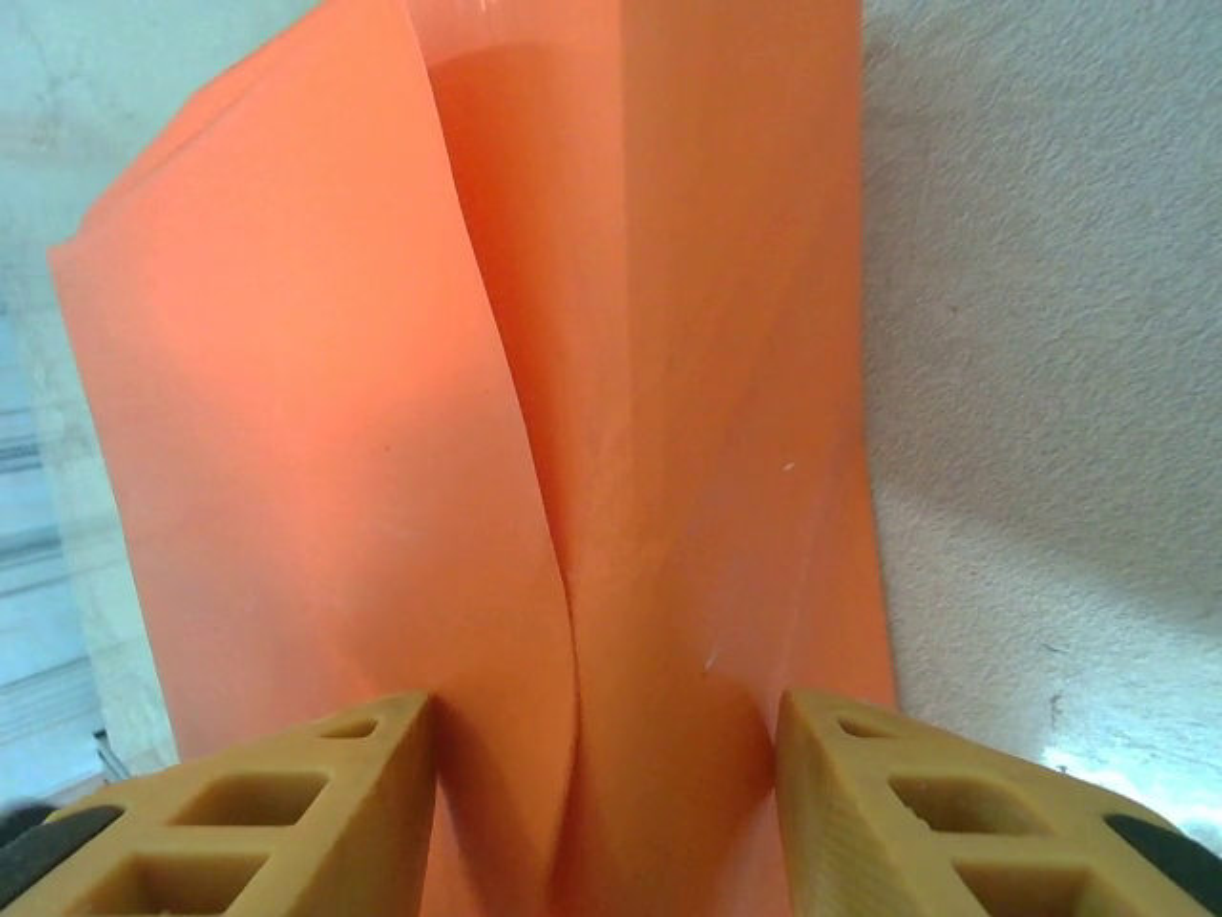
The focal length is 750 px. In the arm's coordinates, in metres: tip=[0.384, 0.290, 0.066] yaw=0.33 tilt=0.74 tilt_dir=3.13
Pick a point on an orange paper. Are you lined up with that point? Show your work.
Orange paper: pixel (631, 383)
Spot straight below the gripper: (612, 725)
Offset right in the image ≈ 0.002 m
Offset up in the image ≈ 0.043 m
Image right, in the arm's axes = (cos(yaw), sin(yaw)) = (cos(0.33), sin(0.33)) = (0.946, 0.324)
Image up, in the arm's axes = (-sin(yaw), cos(yaw)) = (-0.324, 0.946)
Move = offset right × image right + offset up × image up = 0.002 × (0.946, 0.324) + 0.043 × (-0.324, 0.946) = (-0.012, 0.041) m
Goal = tip + move = (0.384, 0.290) + (-0.012, 0.041) = (0.372, 0.331) m
Length of the move = √((-0.012)² + 0.041²) = 0.043 m
Lined up (within 0.02 m)? 0.043 ≥ 0.02, so no
